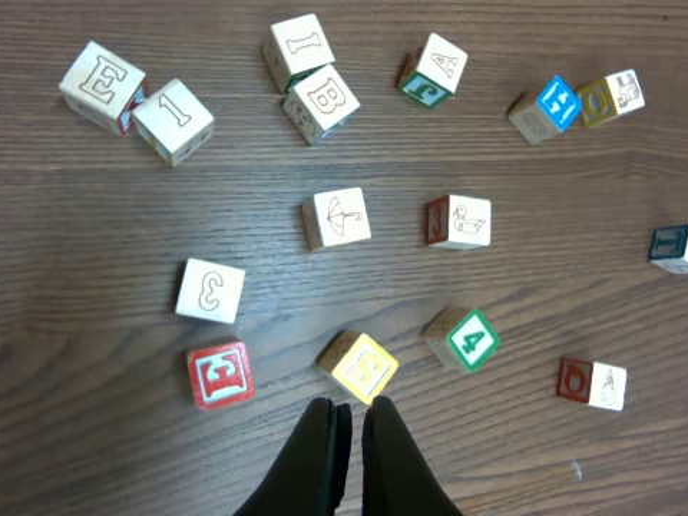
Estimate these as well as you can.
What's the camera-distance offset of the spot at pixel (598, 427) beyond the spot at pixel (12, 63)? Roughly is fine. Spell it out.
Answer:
One hundred seven millimetres.
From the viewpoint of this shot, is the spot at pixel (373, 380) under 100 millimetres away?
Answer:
No.
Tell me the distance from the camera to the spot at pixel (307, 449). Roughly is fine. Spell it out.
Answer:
Sixty-nine millimetres.
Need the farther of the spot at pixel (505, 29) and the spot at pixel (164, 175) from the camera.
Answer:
The spot at pixel (505, 29).
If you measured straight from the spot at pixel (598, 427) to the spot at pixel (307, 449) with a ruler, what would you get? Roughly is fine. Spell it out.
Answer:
Three hundred sixty millimetres.
